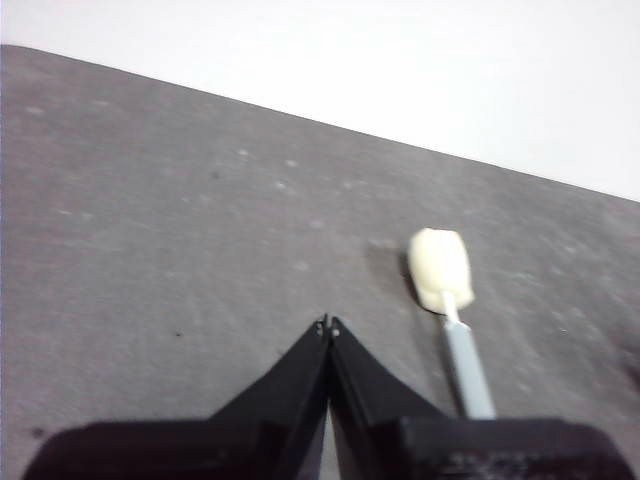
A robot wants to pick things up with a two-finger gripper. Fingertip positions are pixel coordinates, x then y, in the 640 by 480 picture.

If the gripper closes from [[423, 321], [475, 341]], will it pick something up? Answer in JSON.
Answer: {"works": true}

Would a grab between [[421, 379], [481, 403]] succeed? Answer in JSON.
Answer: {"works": false, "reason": "off_balance"}

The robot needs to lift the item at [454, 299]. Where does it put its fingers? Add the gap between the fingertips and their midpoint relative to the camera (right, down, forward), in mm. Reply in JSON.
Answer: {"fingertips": [[409, 283], [475, 291]], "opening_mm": 74, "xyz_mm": [111, 45, 434]}

